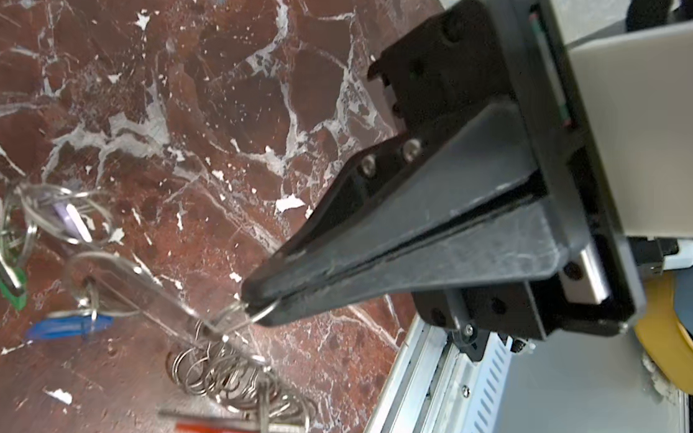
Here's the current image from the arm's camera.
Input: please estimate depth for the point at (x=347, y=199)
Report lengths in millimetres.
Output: Around 146 mm.
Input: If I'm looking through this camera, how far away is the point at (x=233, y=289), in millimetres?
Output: Estimated at 267 mm.
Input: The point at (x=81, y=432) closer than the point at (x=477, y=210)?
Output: no
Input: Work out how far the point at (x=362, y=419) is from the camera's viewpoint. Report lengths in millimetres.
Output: The depth is 318 mm.
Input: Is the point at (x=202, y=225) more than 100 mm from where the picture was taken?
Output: yes
